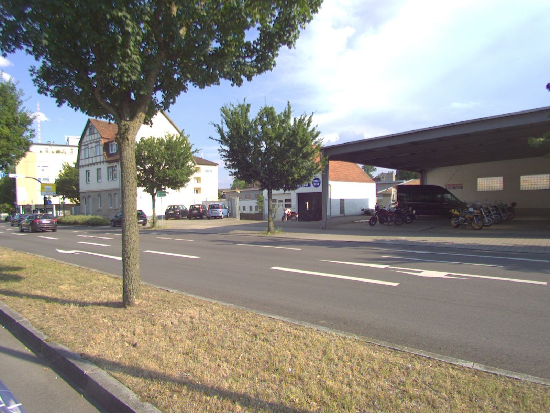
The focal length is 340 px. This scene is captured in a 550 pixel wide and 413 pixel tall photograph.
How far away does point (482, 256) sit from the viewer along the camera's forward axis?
10.2m

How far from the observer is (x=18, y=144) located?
11.2 meters

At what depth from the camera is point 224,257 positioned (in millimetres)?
10362

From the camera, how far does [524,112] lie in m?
14.9

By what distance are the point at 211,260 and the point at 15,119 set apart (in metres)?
8.54

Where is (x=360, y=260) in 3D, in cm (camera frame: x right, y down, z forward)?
(241, 147, 982)

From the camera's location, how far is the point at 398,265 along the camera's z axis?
8.72 metres

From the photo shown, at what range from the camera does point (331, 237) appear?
16558mm

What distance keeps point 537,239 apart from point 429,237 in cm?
374

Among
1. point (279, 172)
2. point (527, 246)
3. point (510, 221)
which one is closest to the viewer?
point (527, 246)

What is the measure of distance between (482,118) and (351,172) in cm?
2346

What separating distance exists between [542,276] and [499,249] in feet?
15.6

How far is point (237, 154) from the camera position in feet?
65.7

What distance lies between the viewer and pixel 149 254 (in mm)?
11347

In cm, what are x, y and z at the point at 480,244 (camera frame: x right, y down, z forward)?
(760, 135, 1313)

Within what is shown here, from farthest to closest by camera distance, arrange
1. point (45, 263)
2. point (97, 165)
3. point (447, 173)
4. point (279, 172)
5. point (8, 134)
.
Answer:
point (97, 165) > point (447, 173) > point (279, 172) > point (8, 134) > point (45, 263)

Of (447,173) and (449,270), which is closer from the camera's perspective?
(449,270)

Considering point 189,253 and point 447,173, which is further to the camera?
point 447,173

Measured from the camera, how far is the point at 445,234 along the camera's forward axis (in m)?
16.3

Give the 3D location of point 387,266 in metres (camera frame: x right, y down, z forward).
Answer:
(2.76, 1.44, 8.55)

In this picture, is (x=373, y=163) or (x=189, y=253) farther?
(x=373, y=163)

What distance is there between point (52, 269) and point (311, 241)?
10323mm

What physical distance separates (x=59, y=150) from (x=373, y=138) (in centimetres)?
7074
